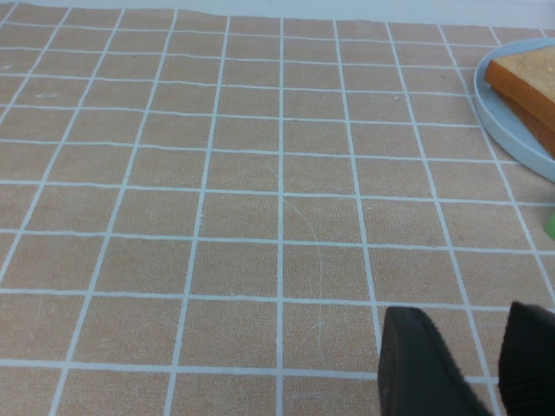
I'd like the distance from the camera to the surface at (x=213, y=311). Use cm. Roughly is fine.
25 centimetres

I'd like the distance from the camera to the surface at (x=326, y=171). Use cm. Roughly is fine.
33 centimetres

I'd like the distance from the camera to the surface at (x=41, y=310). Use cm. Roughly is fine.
25 centimetres

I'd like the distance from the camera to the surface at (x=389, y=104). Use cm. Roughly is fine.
39 centimetres

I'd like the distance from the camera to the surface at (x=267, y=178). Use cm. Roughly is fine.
32 centimetres

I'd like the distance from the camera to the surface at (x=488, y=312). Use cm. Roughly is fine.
26 centimetres

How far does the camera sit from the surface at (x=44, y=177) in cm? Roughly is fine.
31 centimetres

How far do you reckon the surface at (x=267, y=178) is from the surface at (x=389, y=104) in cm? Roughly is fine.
12 centimetres

